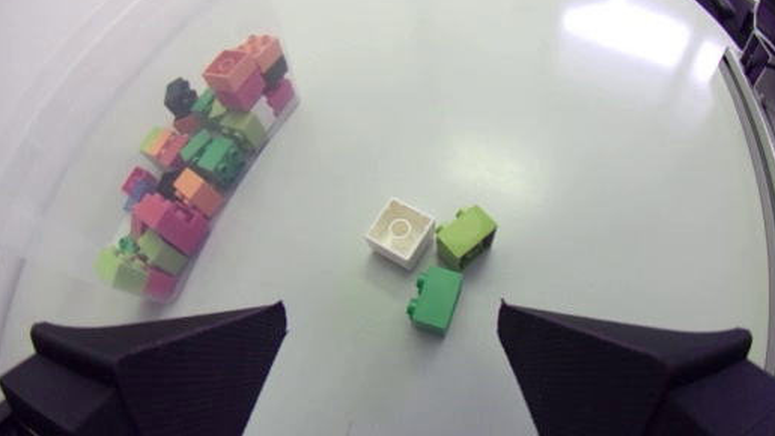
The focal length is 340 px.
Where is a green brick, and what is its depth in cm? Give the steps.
Position in the image: (440, 281)
Endpoints: (424, 328), (443, 270)
Span in pixels = sqrt((443 - 424)**2 + (328 - 270)**2) = 61 px
Physical span ~ 3.3 cm
Distance from the camera = focal length * physical span / span in pixels = 340 * 3.3 / 61 = 18.4 cm
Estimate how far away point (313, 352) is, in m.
0.202
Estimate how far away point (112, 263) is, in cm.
16.6
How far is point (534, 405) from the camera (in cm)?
7.9
